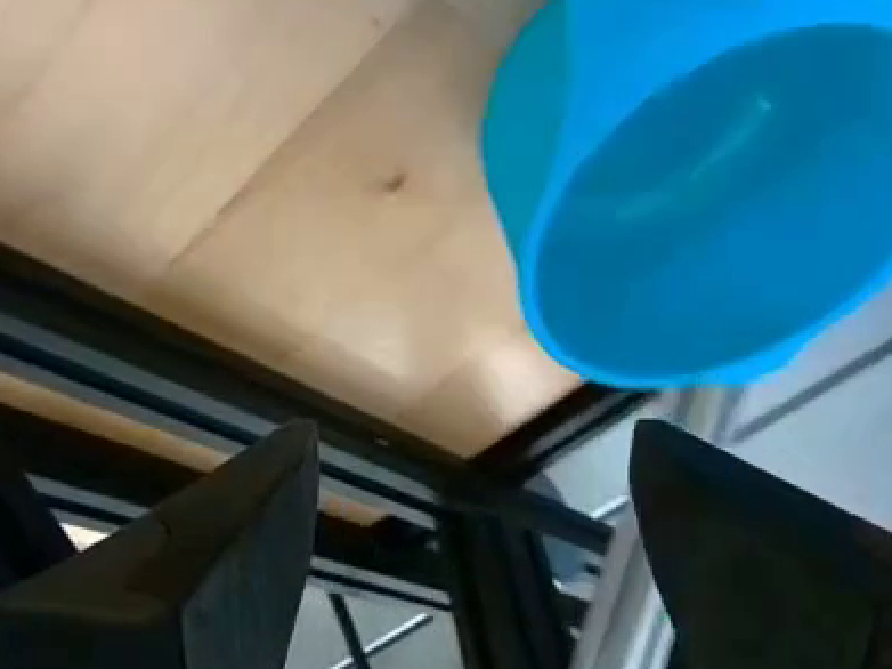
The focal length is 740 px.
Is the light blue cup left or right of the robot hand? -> right
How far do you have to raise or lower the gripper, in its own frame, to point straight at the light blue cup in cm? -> up 3.8
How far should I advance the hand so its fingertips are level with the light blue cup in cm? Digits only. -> 8.1
